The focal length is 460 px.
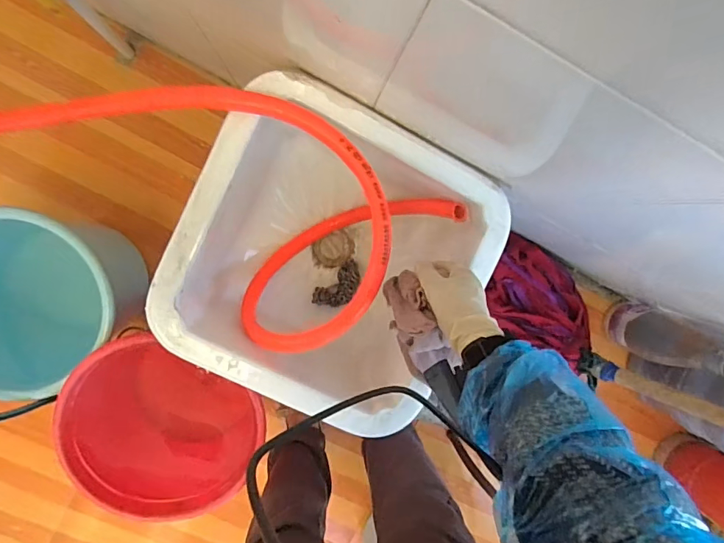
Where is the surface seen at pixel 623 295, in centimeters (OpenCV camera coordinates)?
(59.3, 5.4, 105.4)

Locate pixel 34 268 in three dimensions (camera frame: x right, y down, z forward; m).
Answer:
(-0.541, -0.005, 0.767)

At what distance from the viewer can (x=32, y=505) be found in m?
1.038

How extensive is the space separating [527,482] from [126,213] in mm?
937

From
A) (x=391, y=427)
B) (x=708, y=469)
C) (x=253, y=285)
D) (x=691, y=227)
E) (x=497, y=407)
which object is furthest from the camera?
(x=708, y=469)

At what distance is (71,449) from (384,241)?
577 mm

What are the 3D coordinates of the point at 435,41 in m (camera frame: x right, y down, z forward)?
(0.092, -0.288, 0.582)

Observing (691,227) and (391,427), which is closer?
(391,427)

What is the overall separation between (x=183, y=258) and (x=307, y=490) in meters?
0.437

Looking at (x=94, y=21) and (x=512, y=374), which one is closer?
(x=512, y=374)

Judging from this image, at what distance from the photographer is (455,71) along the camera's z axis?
0.595 m

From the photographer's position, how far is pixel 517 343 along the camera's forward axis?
43.0cm

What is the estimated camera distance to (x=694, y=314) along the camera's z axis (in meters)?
0.905

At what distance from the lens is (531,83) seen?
0.570 meters

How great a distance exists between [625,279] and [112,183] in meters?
1.108

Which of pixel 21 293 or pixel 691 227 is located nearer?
pixel 21 293

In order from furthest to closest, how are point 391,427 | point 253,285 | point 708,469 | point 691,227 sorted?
point 708,469, point 691,227, point 253,285, point 391,427

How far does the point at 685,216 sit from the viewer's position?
0.861m

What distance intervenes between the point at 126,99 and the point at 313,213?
33.4cm

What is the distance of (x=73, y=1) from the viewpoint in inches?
25.97

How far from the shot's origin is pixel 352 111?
56.5cm

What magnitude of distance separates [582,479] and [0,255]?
85.1 cm

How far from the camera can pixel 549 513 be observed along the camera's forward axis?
32.3cm
